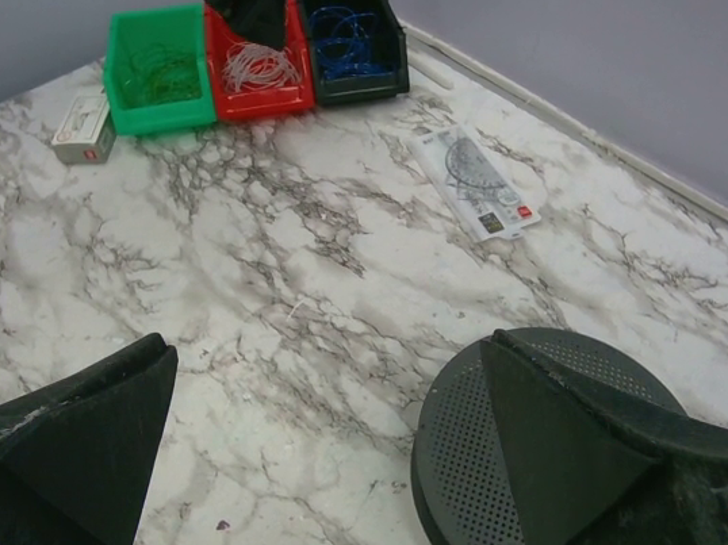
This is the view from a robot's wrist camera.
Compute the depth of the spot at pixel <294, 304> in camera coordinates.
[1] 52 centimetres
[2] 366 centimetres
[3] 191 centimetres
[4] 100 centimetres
[1]
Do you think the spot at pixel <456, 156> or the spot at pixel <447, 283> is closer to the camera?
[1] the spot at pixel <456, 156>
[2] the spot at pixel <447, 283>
[2]
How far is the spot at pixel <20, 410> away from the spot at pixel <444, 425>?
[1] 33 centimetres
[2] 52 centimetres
[1]
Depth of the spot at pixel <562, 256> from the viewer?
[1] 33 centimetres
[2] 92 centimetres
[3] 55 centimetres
[3]
